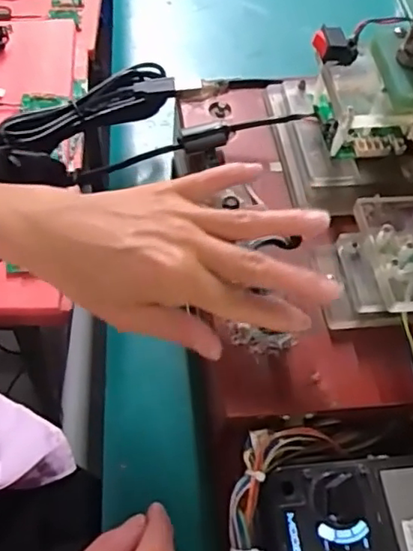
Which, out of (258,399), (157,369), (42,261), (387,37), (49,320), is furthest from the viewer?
(49,320)

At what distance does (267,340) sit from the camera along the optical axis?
317mm

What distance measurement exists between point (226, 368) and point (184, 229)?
8.1cm

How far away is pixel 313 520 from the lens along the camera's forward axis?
0.28 metres

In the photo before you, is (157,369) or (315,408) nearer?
(315,408)

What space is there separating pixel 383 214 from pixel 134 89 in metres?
0.20

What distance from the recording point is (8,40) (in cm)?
73.4

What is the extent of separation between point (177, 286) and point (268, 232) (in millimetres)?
55

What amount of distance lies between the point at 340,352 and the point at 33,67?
1.938 ft

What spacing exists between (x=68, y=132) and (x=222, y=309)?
8.18 inches

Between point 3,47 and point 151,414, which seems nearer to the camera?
point 151,414

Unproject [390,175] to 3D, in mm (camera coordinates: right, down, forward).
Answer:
(114, -63, 365)

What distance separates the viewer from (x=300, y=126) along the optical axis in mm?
375

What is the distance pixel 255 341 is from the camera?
31.8 cm

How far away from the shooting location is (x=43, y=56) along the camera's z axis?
2.396 ft

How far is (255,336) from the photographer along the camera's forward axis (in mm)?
318

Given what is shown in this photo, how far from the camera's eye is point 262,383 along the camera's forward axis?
0.31 meters

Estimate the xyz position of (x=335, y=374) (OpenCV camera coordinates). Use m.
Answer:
(0.067, 0.051, 0.316)

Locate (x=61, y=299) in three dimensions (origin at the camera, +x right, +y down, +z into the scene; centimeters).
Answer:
(-15.9, 2.6, 62.5)

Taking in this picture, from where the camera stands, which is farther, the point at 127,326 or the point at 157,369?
the point at 157,369

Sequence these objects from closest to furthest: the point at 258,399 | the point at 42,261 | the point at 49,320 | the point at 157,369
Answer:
the point at 42,261 → the point at 258,399 → the point at 157,369 → the point at 49,320

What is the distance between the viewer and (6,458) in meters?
0.51
